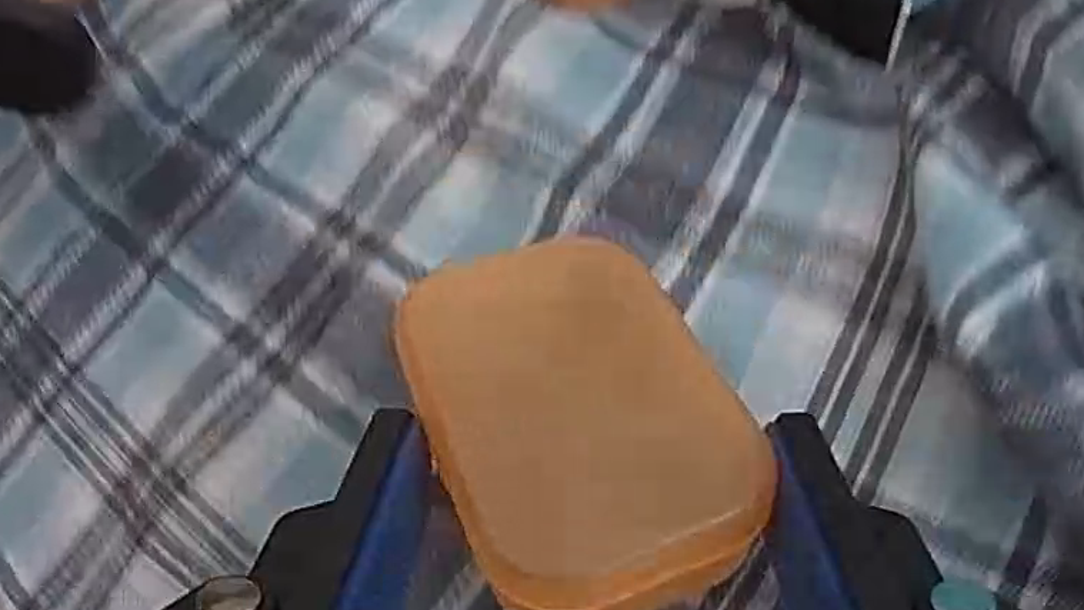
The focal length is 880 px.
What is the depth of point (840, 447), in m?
0.137
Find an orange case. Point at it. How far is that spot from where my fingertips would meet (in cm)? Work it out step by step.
Where the fingertips would meet: at (590, 448), depth ≈ 12.9 cm
Orange case: at (607, 476), depth ≈ 11.1 cm
Forward = object depth − fingertip depth = 11.1 − 12.9 = -1.8 cm
Right of the fingertips ≈ 0.2 cm
Down from the fingertips ≈ -0.1 cm
Straight-line distance = √(forward² + right² + down²) = √((-1.8)² + 0.2² + (-0.1)²) = 1.8 cm
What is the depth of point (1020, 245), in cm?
12.9
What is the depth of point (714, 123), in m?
0.179
